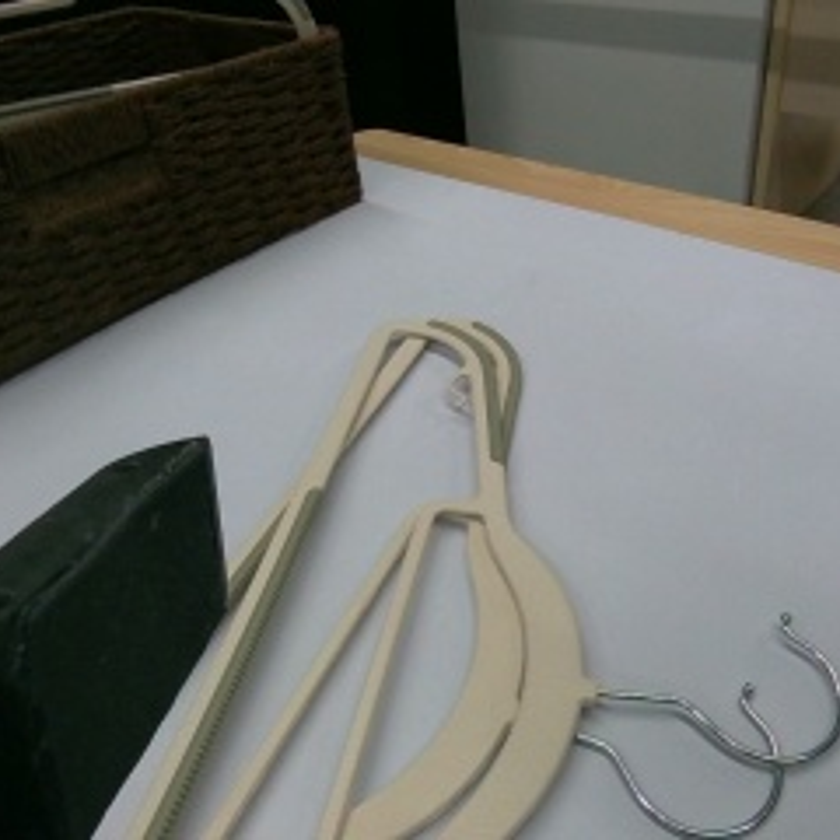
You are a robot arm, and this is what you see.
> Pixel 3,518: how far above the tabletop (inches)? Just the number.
0
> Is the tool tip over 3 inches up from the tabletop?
Yes.
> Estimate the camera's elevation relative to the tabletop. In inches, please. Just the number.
9
